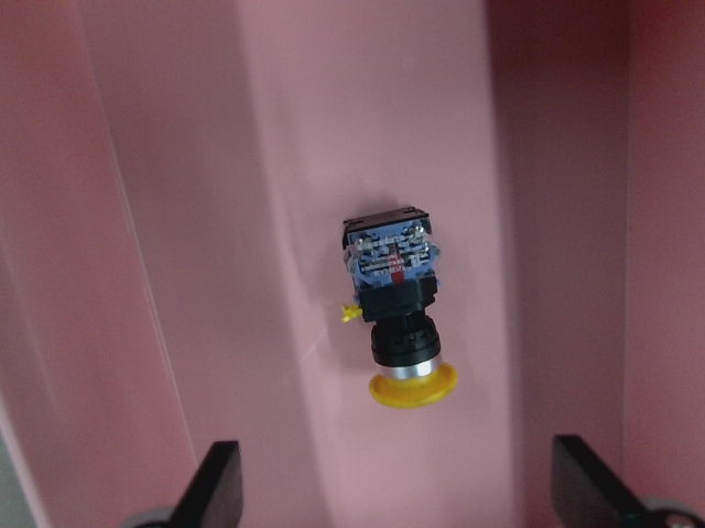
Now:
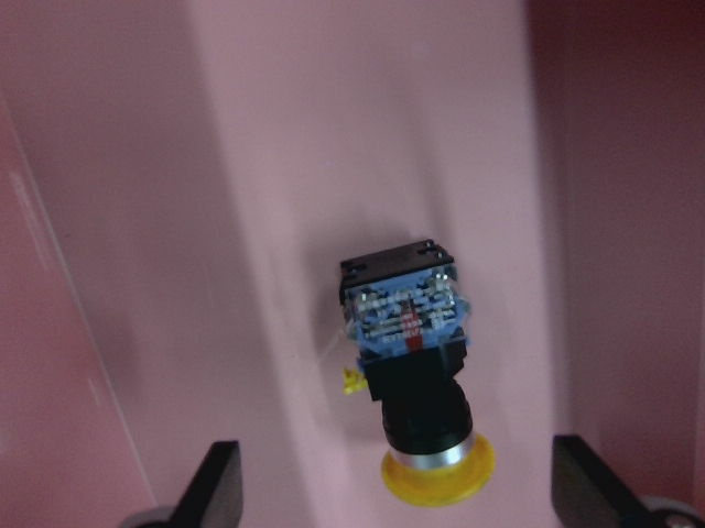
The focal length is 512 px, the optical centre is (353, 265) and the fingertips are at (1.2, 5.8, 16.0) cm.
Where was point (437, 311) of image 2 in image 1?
[415, 253]
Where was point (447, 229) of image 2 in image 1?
[425, 201]
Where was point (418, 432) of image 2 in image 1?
[398, 349]
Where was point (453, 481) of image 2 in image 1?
[424, 391]
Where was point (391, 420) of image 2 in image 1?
[378, 341]
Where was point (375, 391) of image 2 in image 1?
[367, 315]
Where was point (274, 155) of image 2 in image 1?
[297, 137]
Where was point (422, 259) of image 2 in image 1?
[405, 215]
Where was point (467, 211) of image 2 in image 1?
[441, 187]
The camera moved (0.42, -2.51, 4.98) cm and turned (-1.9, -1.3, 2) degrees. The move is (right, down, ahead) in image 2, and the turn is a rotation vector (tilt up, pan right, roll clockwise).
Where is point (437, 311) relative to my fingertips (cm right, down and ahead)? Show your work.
Same point in image 1: (415, 253)
Lens distortion: small
Without the rotation = (415, 253) rotated by (1.9, 1.3, -2) degrees = (426, 234)
Parallax in y = 234 - 311 = -77 px
Pixels from centre = 234 - 265 = -31 px
Depth = (focal length * move down - pixels from centre * move ahead) / parallax = (512 * (-2.51) - (-31) * 4.98) / (-77) = (-1285.12 - (-154.38)) / (-77) = -1130.74 / (-77) = 14.7 cm
Right of the camera = (x - centre x) * depth / focal length = (437 - 353) * 14.7 / 512 = 2.4 cm
Down from the camera = (y - centre y) * depth / focal length = (311 - 265) * 14.7 / 512 = 1.3 cm
Offset = (right, down, depth) - fingertips = (2.4, 1.3, 14.7) - (1.2, 5.8, 16.0) = (1.2, -4.5, -1.3) cm
If I closed now, would that point be between the fingertips? no
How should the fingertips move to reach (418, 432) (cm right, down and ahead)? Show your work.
Same point in image 1: (398, 349)
Lens distortion: small
Without the rotation = (398, 349) rotated by (1.9, 1.3, -2) degrees = (412, 330)
Parallax in y = 330 - 432 = -102 px
Pixels from centre = 330 - 265 = 65 px
Depth = (focal length * move down - pixels from centre * move ahead) / parallax = (512 * (-2.51) - 65 * 4.98) / (-102) = (-1285.12 - 323.7) / (-102) = -1608.82 / (-102) = 15.8 cm
Right of the camera = (x - centre x) * depth / focal length = (418 - 353) * 15.8 / 512 = 2.0 cm
Down from the camera = (y - centre y) * depth / focal length = (432 - 265) * 15.8 / 512 = 5.2 cm
Offset = (right, down, depth) - fingertips = (2.0, 5.2, 15.8) - (1.2, 5.8, 16.0) = (0.8, -0.6, -0.2) cm
If I closed now, would that point be between the fingertips? yes
